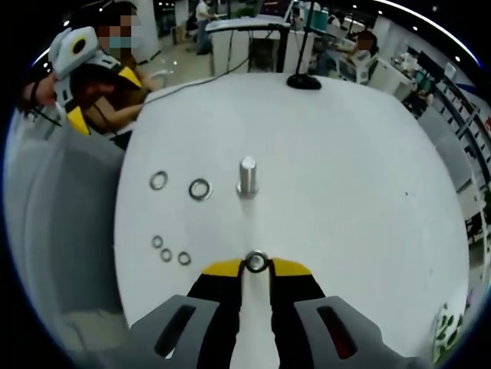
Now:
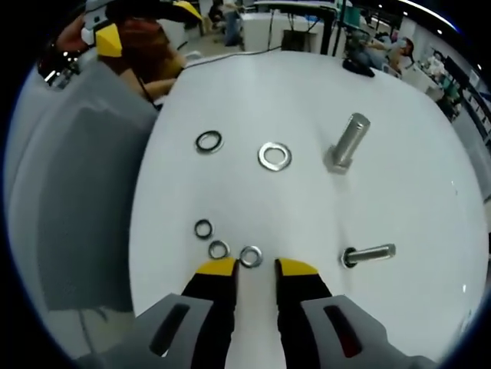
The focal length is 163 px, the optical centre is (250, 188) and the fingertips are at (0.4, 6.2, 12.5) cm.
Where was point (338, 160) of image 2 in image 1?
[246, 190]
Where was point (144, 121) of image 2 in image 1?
[115, 160]
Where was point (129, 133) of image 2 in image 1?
[105, 173]
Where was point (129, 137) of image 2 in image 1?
[105, 176]
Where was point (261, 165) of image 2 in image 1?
[192, 197]
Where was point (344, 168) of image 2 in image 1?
[253, 195]
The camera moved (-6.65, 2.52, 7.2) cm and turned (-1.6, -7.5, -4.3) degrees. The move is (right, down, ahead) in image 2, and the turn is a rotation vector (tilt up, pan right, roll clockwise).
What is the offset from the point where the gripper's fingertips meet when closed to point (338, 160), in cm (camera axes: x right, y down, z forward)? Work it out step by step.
Match in image 1: (246, 190)
Lens distortion: too large to triangulate
Depth by eye: about 14.7 cm
Right of the camera: about 8.9 cm
Down from the camera: about -2.9 cm
Offset = (right, down, depth) - fingertips = (8.9, -2.9, 14.7) - (0.4, 6.2, 12.5) = (8.5, -9.1, 2.2) cm
Between the fingers? no
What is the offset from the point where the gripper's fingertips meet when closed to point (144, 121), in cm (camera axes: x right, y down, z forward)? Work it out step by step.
Match in image 1: (115, 160)
Lens distortion: too large to triangulate
Depth by eye: about 21.1 cm
Right of the camera: about -17.5 cm
Down from the camera: about -11.1 cm
Offset = (right, down, depth) - fingertips = (-17.5, -11.1, 21.1) - (0.4, 6.2, 12.5) = (-17.9, -17.3, 8.6) cm
Between the fingers? no
